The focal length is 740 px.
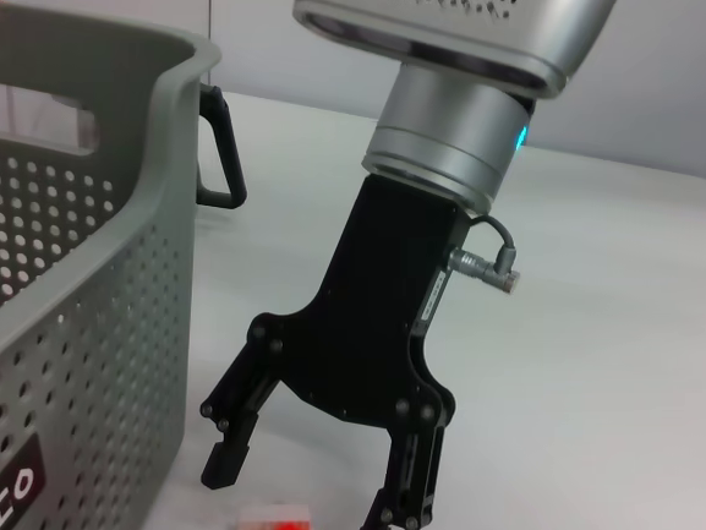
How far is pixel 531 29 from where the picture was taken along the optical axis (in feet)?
0.694

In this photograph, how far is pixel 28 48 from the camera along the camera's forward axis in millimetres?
325

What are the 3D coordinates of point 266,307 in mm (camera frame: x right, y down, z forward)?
(-57, 28, 486)

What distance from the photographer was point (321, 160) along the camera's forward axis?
730 mm

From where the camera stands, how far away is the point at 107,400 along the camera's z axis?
24.9cm

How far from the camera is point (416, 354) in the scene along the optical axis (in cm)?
27.4

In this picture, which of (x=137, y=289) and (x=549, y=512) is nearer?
(x=137, y=289)

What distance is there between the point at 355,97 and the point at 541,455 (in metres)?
0.580

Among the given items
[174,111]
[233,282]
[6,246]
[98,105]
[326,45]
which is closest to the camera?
[174,111]

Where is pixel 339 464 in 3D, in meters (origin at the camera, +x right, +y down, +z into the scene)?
(-0.007, 0.099, 0.370)

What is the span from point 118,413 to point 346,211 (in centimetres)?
39.5

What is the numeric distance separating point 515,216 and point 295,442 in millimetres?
362

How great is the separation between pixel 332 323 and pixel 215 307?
0.721ft

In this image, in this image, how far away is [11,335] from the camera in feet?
0.568

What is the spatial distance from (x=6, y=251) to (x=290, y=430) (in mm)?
170

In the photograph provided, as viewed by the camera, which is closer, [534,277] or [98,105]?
[98,105]

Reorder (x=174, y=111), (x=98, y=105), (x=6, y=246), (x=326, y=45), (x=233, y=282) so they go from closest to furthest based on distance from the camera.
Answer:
(x=174, y=111)
(x=98, y=105)
(x=6, y=246)
(x=233, y=282)
(x=326, y=45)

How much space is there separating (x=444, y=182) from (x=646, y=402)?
0.260 m

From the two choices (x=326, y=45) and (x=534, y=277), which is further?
(x=326, y=45)

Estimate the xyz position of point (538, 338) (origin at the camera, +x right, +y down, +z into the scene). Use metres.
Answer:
(0.122, 0.048, 0.495)

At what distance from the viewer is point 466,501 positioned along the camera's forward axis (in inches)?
14.16

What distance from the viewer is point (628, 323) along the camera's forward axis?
0.525 meters

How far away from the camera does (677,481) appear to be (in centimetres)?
39.0
